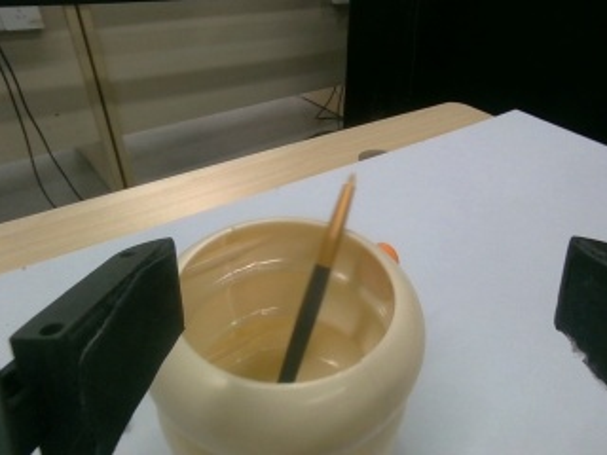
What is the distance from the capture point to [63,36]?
113.5 centimetres

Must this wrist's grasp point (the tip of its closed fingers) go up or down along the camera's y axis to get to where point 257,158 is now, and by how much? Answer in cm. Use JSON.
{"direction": "up", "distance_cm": 8.4}

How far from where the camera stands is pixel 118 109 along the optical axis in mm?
1323

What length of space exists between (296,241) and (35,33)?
125.0 cm

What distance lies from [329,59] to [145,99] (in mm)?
807

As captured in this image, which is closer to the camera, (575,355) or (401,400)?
(401,400)

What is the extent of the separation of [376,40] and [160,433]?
1361mm

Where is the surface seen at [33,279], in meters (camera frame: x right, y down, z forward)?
(-0.175, 0.034, 0.274)

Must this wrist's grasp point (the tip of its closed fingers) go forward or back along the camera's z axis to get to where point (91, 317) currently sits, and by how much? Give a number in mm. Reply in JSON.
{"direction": "back", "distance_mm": 51}

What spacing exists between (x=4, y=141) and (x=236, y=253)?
50.41 inches

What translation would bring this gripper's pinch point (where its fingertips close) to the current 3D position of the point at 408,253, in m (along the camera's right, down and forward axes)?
(0.064, 0.013, 0.200)

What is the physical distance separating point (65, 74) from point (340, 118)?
1268 millimetres

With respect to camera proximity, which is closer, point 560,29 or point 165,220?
point 165,220

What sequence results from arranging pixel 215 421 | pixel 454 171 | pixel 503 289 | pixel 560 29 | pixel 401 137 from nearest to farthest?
pixel 215 421 → pixel 503 289 → pixel 454 171 → pixel 401 137 → pixel 560 29

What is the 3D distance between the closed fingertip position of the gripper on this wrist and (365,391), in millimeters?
41

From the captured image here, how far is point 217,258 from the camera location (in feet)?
0.565

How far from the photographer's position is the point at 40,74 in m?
1.140

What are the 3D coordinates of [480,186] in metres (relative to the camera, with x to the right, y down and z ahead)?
(0.175, -0.040, 0.395)

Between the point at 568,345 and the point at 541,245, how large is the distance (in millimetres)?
103

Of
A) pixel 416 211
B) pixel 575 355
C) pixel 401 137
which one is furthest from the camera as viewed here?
pixel 401 137

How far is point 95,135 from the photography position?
1311mm

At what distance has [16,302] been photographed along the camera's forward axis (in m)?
0.258

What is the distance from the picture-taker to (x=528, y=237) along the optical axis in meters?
0.334

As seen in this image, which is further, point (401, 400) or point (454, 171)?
point (454, 171)

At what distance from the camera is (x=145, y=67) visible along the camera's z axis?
1313 mm

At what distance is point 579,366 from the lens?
235 mm

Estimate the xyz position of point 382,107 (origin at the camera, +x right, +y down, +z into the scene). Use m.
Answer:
(0.291, -0.442, 1.493)
